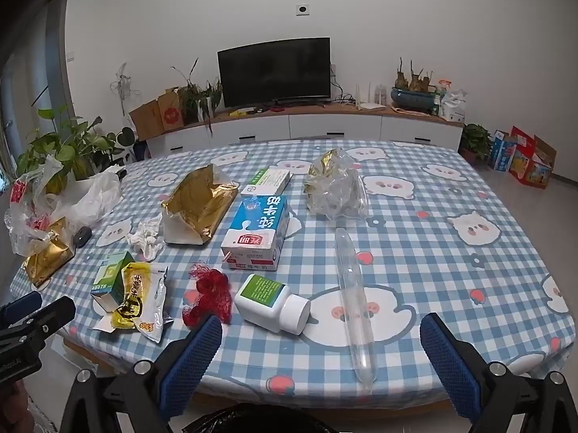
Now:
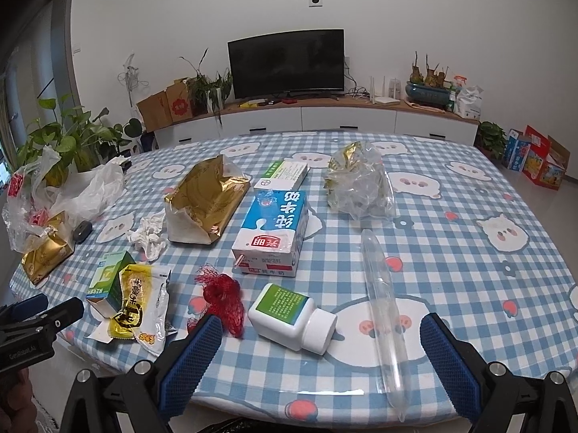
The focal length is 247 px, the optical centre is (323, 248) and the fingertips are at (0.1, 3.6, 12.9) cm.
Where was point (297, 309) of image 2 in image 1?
[275, 294]
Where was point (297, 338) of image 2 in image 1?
[275, 319]
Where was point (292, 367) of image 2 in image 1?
[272, 347]
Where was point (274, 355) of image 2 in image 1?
[257, 337]
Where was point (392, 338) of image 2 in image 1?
[361, 321]
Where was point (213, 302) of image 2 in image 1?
[205, 293]
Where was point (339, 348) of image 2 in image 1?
[313, 330]
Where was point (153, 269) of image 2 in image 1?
[152, 266]
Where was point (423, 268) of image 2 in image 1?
[392, 261]
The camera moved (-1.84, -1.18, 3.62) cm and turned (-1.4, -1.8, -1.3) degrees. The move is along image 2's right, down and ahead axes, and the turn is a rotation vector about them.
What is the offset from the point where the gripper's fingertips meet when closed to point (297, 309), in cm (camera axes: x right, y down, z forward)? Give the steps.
Same point in image 1: (275, 294)
Lens distortion: small
Without the rotation = (275, 294) rotated by (1.4, 1.8, 1.3) degrees = (282, 287)
Disparity in y = 287 - 309 = -22 px
Pixels from centre = 287 - 248 = 39 px
Depth = (focal length · move down - pixels from centre · move ahead) / disparity = (247 · (-1.18) - 39 · 3.62) / (-22) = (-291.46 - 141.18) / (-22) = -432.64 / (-22) = 19.7 cm
Right of the camera ≈ -2.1 cm
Down from the camera ≈ 5.0 cm
From the fingertips = (right, down, depth) - fingertips = (-2.1, 5.0, 19.7) - (0.1, 3.6, 12.9) = (-2.2, 1.4, 6.8) cm
Between the fingers? no
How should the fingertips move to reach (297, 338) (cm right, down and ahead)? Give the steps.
Same point in image 1: (275, 319)
Lens distortion: small
Without the rotation = (275, 319) rotated by (1.4, 1.8, 1.3) degrees = (282, 311)
Disparity in y = 311 - 338 = -27 px
Pixels from centre = 311 - 248 = 63 px
Depth = (focal length · move down - pixels from centre · move ahead) / disparity = (247 · (-1.18) - 63 · 3.62) / (-27) = (-291.46 - 228.06) / (-27) = -519.52 / (-27) = 19.2 cm
Right of the camera ≈ -2.1 cm
Down from the camera ≈ 7.4 cm
From the fingertips = (right, down, depth) - fingertips = (-2.1, 7.4, 19.2) - (0.1, 3.6, 12.9) = (-2.2, 3.8, 6.3) cm
Between the fingers? no
